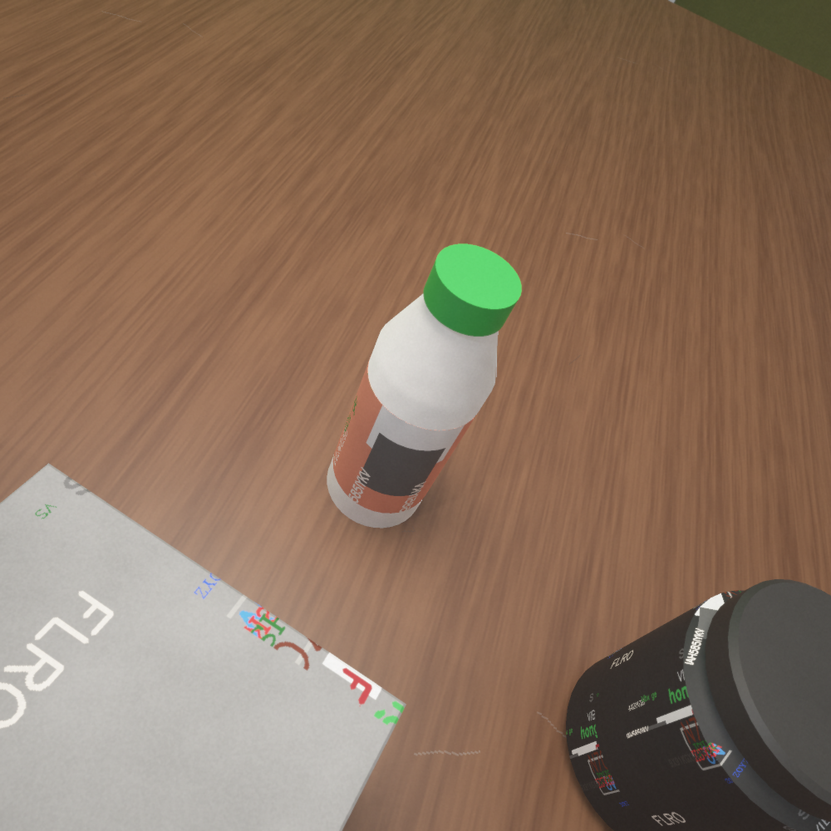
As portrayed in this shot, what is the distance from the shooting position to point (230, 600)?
18.0cm

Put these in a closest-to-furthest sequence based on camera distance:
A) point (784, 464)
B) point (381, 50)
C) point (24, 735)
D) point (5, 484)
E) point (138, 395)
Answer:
point (24, 735) → point (5, 484) → point (138, 395) → point (784, 464) → point (381, 50)

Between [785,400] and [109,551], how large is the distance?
445 millimetres

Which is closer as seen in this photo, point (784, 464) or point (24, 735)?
point (24, 735)

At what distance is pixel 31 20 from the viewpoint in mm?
453

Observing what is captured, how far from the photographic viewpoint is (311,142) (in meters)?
0.468

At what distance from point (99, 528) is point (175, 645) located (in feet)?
0.131

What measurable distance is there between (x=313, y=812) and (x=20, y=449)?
0.201 m

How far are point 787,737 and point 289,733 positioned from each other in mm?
138

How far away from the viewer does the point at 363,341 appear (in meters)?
0.370

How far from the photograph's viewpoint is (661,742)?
0.703ft

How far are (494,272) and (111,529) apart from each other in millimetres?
140

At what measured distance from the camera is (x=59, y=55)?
0.440m

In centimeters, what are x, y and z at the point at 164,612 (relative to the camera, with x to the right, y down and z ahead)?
(-6.7, 5.2, 17.3)

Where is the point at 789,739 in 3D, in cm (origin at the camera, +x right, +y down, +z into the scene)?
(10.5, 9.1, 18.3)

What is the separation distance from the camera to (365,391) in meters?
0.251

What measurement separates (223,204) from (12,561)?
287 mm

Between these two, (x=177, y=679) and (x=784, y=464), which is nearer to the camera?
(x=177, y=679)

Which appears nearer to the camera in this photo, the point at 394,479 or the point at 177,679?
the point at 177,679

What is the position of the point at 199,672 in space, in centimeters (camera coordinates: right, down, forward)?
(-5.5, 6.6, 16.8)

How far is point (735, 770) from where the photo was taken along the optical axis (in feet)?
0.632

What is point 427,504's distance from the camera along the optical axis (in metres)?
0.320

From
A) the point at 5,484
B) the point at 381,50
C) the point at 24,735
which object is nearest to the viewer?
the point at 24,735
